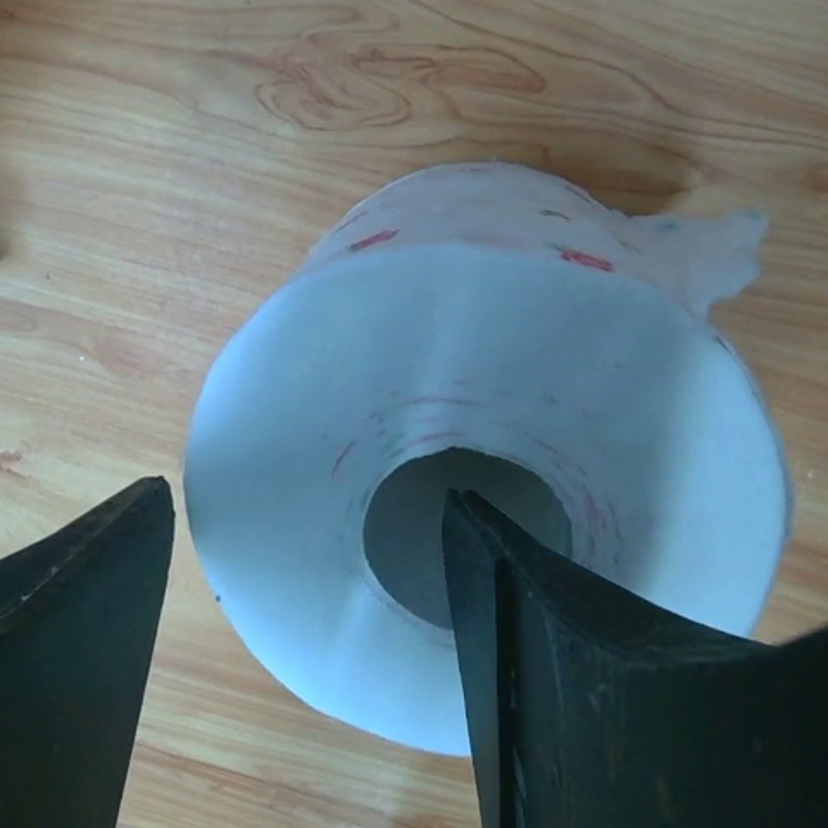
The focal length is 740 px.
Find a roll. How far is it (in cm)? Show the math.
Location: (480, 352)
Edges: (186, 485), (775, 429)
Apparent span = √((775 - 186)² + (485 - 429)²) = 592 px
Physical span ≈ 10.2 cm
Distance = focal length × physical span / apparent span = 740 × 10.2 / 592 = 12.7 cm
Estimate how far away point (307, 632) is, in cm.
14.9
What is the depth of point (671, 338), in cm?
11.3
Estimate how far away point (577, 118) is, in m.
0.21
